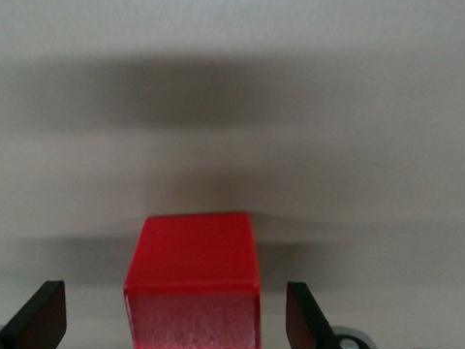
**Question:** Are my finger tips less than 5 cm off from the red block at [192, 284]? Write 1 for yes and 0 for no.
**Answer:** 1

